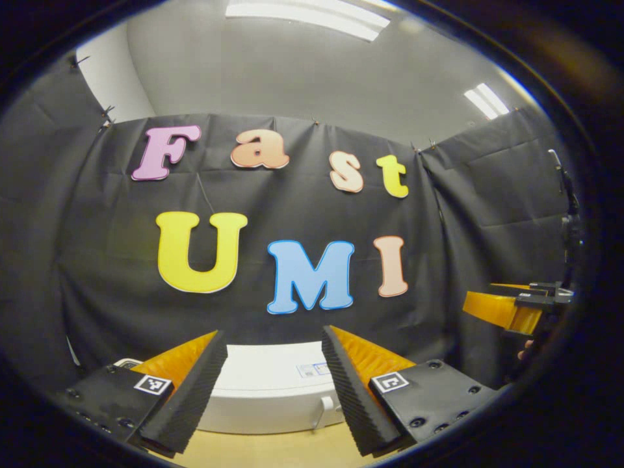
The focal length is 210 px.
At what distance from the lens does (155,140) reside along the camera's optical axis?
673mm

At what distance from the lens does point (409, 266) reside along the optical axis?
0.972 metres

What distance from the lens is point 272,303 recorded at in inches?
27.75

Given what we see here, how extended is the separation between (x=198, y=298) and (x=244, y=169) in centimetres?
61.5

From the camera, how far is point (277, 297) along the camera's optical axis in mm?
717

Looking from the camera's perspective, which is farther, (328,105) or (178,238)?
(328,105)

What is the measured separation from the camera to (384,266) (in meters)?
0.910

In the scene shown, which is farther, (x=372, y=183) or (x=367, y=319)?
(x=372, y=183)

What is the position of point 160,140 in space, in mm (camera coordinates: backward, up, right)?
(-685, 518, -680)

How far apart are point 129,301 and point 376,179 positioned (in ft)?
4.237

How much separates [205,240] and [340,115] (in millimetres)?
2039

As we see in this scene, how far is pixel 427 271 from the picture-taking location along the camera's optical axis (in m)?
0.974

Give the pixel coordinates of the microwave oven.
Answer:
[273, 396]

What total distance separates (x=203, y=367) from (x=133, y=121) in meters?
1.295

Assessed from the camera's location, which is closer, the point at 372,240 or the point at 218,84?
the point at 372,240

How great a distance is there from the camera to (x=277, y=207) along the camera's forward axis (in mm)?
813

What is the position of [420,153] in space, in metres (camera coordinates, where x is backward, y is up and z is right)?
(-1.305, 0.676, 0.844)

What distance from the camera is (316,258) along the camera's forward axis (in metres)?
0.815
